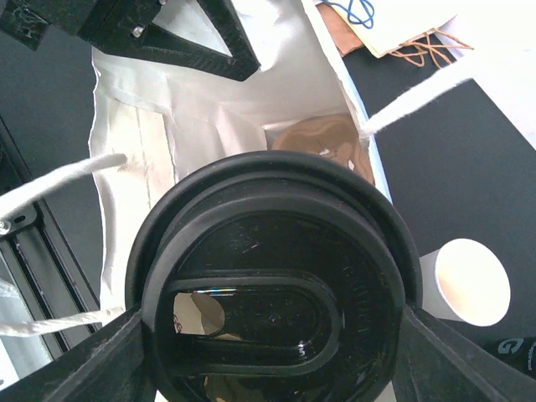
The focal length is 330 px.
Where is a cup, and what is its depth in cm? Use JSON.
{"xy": [466, 284], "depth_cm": 33.6}
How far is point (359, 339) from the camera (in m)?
0.09
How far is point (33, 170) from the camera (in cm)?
38.4
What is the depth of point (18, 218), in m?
0.36
